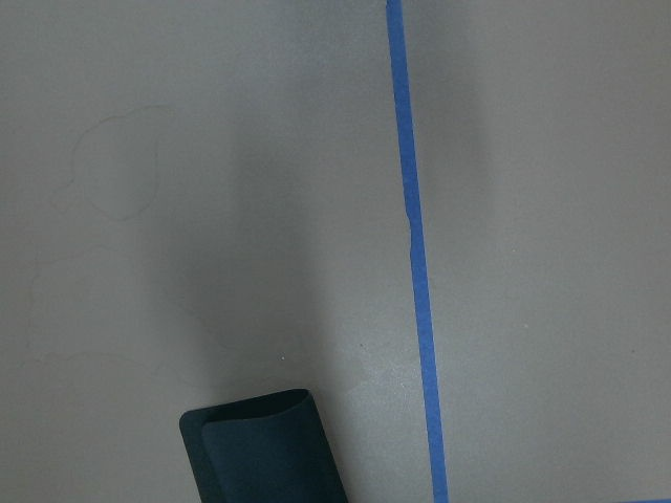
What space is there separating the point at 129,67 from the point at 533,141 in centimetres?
26.9

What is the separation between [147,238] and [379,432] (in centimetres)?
20.9

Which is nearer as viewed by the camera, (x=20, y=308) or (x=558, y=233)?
(x=558, y=233)

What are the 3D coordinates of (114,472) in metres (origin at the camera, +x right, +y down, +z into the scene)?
(-0.162, 0.163, 0.354)

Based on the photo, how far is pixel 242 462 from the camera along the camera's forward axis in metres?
0.325

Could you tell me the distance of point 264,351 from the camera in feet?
1.100

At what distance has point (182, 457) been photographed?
34.8 cm

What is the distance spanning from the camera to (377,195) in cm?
31.8

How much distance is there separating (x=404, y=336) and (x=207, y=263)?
0.143m

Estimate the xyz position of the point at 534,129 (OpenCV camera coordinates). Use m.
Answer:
(0.126, -0.076, 0.307)

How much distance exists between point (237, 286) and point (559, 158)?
8.94 inches

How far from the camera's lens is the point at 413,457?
0.335 m

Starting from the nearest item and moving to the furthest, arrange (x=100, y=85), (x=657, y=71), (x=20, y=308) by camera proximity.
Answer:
(x=657, y=71) < (x=100, y=85) < (x=20, y=308)

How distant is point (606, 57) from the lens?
0.981 ft

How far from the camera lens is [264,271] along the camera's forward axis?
33.0 centimetres

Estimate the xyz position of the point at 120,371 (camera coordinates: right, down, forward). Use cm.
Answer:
(-15.4, 8.7, 34.5)

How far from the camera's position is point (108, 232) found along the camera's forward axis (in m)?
0.335

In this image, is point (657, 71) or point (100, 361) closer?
point (657, 71)

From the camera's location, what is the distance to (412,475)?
0.336 meters

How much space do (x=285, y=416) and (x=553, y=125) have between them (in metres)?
0.252

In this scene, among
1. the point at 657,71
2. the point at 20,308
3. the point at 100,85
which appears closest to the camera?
the point at 657,71

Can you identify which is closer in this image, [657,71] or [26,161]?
[657,71]

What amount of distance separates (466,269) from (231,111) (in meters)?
0.187
